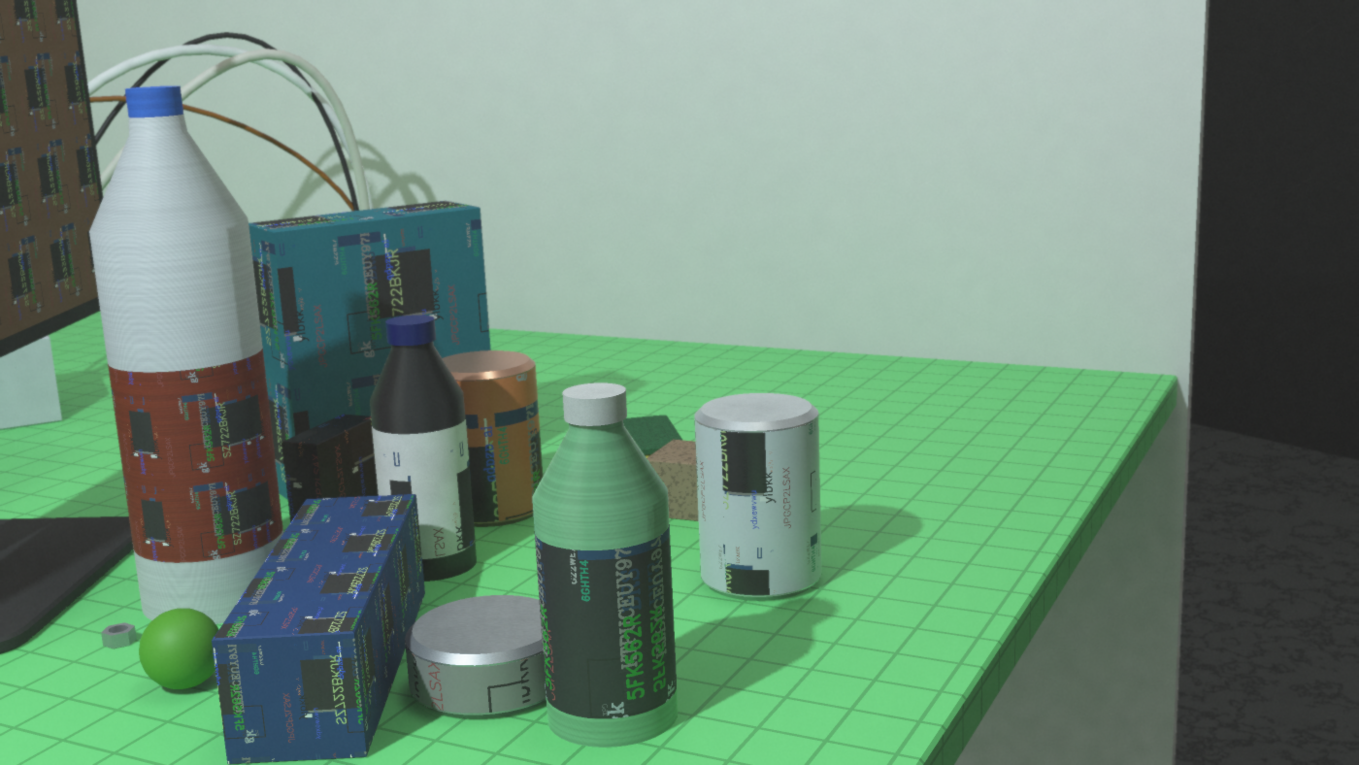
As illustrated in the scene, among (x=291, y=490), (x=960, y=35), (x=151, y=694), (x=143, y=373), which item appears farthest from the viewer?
(x=960, y=35)

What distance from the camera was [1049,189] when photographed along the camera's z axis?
53.62 inches

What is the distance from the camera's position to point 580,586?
69.5 centimetres

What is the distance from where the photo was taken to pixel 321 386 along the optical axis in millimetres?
1066

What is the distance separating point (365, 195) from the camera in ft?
4.832

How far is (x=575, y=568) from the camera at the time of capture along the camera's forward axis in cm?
69.4

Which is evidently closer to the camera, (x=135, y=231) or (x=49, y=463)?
(x=135, y=231)

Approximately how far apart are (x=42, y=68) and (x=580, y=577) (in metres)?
0.638

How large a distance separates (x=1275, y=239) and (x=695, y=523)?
345.0cm

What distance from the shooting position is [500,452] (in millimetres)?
1013

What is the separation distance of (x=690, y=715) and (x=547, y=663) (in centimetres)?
7.8

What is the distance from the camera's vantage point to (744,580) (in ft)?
2.874

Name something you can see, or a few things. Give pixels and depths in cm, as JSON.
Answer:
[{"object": "ball", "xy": [179, 648], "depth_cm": 77.5}, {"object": "can", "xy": [758, 495], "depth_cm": 86.1}]

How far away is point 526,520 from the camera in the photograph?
1037mm

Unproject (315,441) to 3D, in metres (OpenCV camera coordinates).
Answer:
(-0.239, 0.039, 0.976)

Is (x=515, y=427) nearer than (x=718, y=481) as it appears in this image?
No

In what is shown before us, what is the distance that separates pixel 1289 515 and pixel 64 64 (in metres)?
3.173

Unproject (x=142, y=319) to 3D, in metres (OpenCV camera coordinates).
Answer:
(-0.302, -0.035, 0.835)
